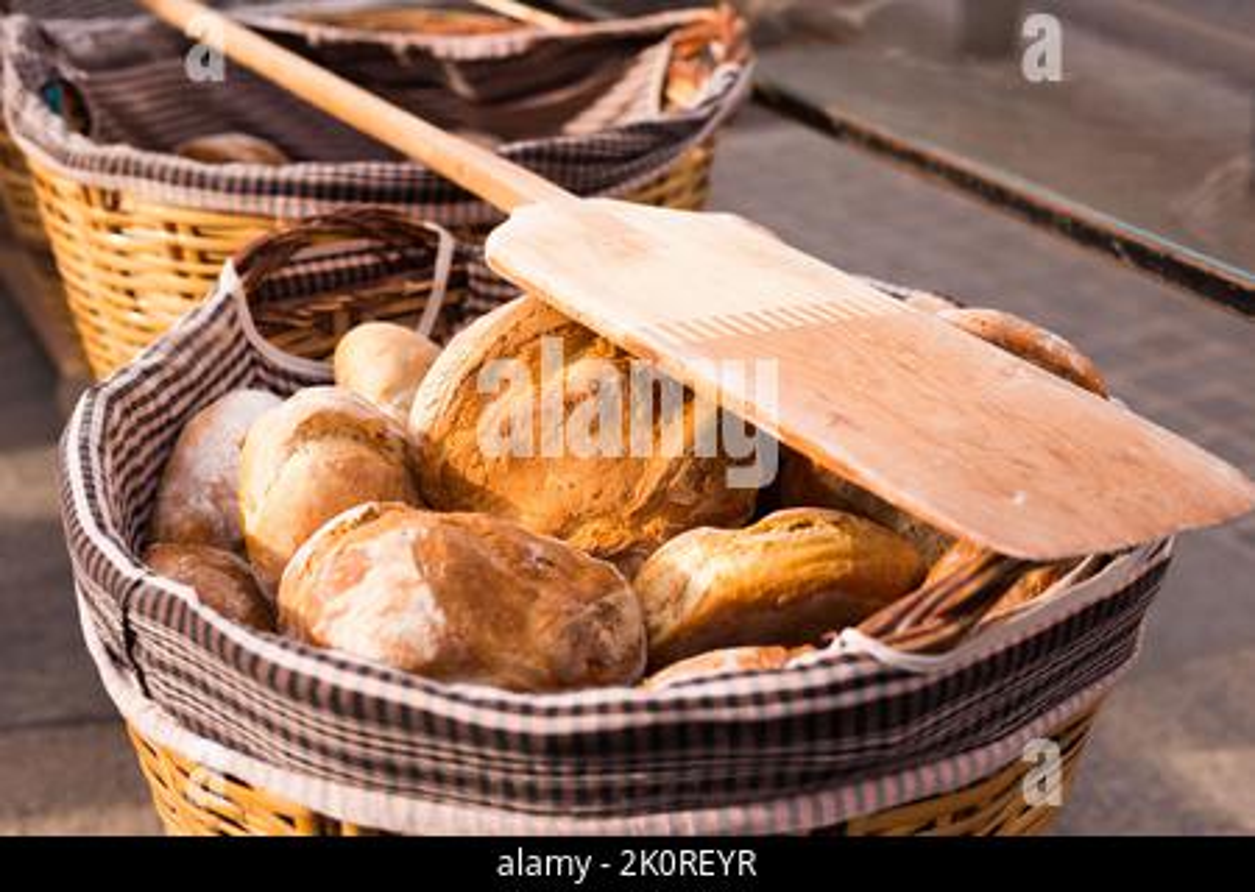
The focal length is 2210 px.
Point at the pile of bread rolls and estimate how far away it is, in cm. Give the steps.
Location: (531, 525)
Opposite edges: (163, 500), (1058, 567)
Apparent span = √((1058 - 163)² + (567 - 500)²) = 898 px
Actual span ≈ 52.7 cm
Depth = focal length × actual span / apparent span = 2210 × 52.7 / 898 = 129.7 cm
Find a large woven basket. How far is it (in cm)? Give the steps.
Location: (548, 756)
Opposite edges: (71, 531), (1075, 773)
Apparent span = √((1075 - 71)² + (773 - 531)²) = 1033 px
Actual span ≈ 53.3 cm
Depth = focal length × actual span / apparent span = 2210 × 53.3 / 1033 = 114.0 cm
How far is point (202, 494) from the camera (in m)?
1.441
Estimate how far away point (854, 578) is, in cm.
124.0
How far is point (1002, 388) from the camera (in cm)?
124.6
